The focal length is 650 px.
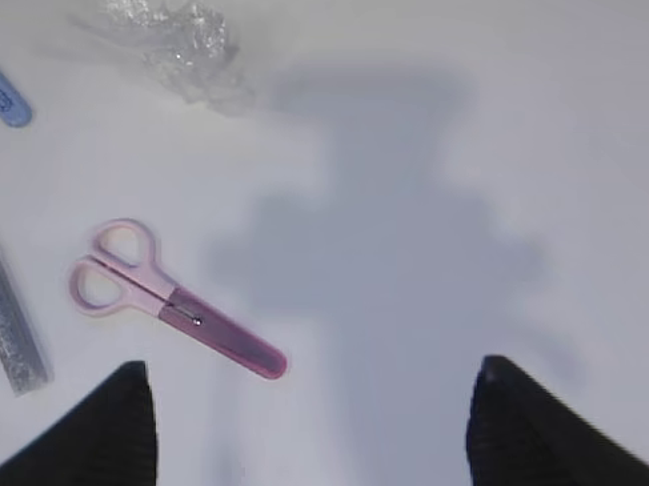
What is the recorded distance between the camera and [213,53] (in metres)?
0.36

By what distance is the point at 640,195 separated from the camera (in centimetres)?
33.0

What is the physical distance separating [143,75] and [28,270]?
122 mm

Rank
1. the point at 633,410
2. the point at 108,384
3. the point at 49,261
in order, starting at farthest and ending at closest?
the point at 49,261, the point at 633,410, the point at 108,384

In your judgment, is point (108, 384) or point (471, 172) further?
point (471, 172)

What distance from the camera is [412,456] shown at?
0.31 meters

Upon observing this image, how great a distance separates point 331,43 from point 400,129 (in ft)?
0.20

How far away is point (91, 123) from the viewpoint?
35.7 cm

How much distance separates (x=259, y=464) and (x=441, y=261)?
0.440 ft

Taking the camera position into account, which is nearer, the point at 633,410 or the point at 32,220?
the point at 633,410

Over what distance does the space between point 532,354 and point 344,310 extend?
93 mm

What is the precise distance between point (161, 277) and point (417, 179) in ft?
0.46

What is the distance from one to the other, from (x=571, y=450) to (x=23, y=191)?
33.4 centimetres

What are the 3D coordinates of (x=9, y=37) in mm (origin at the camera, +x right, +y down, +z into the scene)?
(-178, -116, 370)

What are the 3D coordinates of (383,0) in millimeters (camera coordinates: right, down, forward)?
(32, -133, 359)

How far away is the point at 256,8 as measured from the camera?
36.4 cm

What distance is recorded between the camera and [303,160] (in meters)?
0.34

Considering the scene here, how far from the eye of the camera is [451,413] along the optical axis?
12.47 inches

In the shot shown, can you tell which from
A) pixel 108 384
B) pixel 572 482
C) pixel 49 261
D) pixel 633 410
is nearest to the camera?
pixel 572 482

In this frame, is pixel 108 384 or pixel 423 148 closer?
pixel 108 384

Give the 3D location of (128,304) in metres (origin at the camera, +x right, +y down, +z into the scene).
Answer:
(-0.100, 0.031, 0.333)

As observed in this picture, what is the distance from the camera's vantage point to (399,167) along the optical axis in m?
0.34

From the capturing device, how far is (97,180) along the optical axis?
13.81 inches
